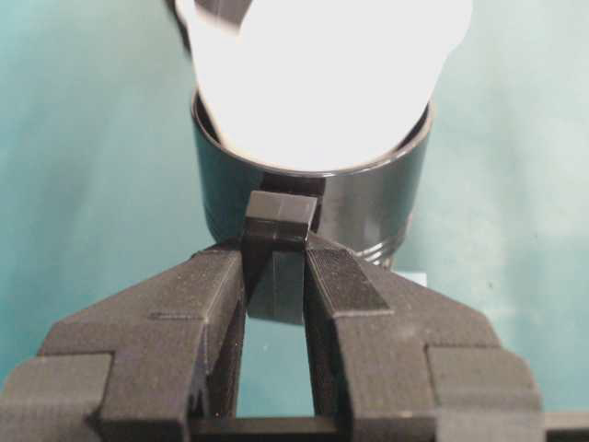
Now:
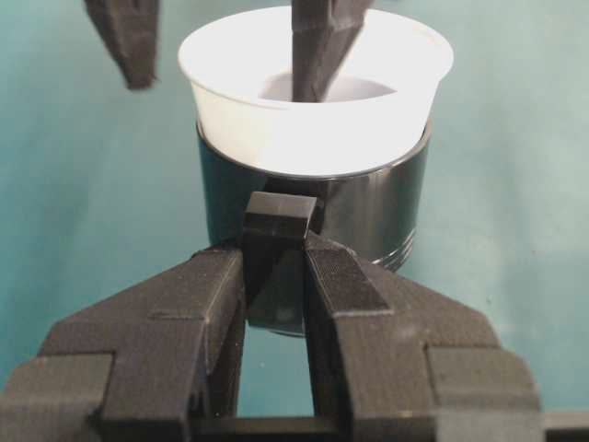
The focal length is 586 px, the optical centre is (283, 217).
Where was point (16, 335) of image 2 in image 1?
[16, 323]
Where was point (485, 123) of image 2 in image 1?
[487, 106]
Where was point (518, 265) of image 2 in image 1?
[520, 249]
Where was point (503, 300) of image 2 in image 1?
[505, 285]
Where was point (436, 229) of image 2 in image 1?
[438, 214]
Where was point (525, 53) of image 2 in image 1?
[529, 34]
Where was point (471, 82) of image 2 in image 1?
[473, 63]
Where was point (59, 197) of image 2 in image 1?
[58, 184]
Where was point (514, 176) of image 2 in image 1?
[517, 159]
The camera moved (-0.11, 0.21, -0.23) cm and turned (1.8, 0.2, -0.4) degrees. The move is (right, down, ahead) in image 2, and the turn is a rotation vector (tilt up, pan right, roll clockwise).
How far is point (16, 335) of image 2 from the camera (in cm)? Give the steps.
In image 1: (16, 323)
Lens distortion: small
Without the rotation = (16, 323) rotated by (-1.8, -0.2, 0.4) degrees = (11, 340)
Disparity in x = 11 - 16 = -5 px, too small to triangulate
Estimated depth ~ 29.6 cm
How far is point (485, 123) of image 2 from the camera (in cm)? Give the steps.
In image 1: (487, 106)
Lens distortion: small
Without the rotation = (487, 106) rotated by (-1.8, -0.2, 0.4) degrees = (484, 126)
Disparity in y = 126 - 123 = 3 px, too small to triangulate
Estimated depth ~ 38.5 cm
